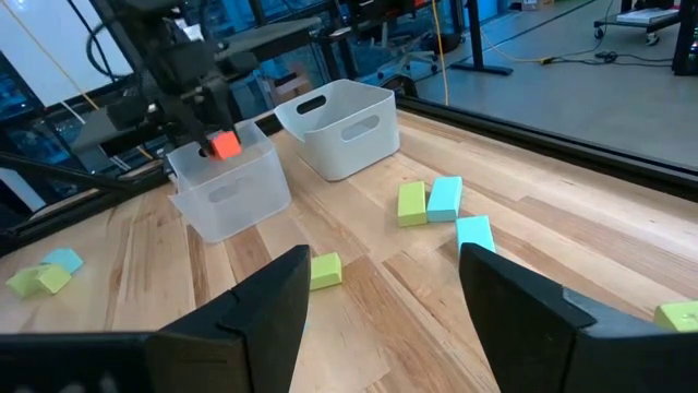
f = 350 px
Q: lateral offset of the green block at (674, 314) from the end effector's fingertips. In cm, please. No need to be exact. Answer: Right 19 centimetres
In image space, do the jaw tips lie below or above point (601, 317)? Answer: Above
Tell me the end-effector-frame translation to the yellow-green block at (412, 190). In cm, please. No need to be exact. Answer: Right 5 centimetres / down 8 centimetres / forward 28 centimetres
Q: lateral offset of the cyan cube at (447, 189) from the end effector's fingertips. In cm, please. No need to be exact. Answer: Right 9 centimetres
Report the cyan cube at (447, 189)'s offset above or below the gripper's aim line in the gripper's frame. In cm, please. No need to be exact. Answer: Down 7 centimetres
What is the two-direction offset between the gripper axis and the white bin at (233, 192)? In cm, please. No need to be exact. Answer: Left 16 centimetres / down 9 centimetres
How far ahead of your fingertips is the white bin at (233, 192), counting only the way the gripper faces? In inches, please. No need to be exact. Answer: 12 inches
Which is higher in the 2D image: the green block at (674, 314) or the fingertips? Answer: The fingertips
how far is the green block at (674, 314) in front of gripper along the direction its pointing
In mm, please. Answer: 83 millimetres
